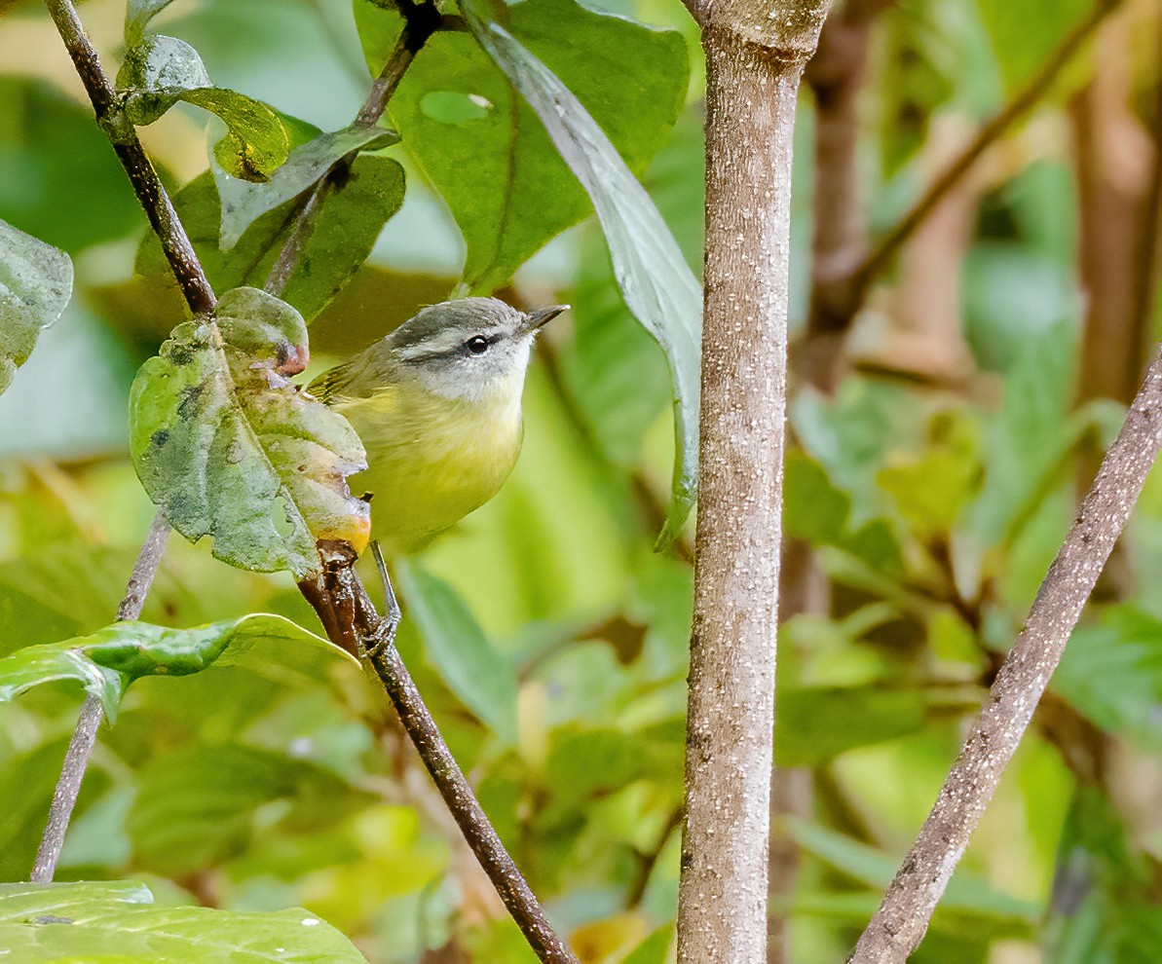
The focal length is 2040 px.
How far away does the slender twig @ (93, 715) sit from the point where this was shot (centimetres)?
44.0 centimetres.

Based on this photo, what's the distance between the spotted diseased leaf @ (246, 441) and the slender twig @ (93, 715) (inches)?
3.4 inches.

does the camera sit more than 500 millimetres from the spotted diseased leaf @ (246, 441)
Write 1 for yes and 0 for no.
0

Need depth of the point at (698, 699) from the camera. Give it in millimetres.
396 millimetres.

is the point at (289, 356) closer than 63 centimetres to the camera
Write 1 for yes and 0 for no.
1

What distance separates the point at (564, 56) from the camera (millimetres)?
468 millimetres.

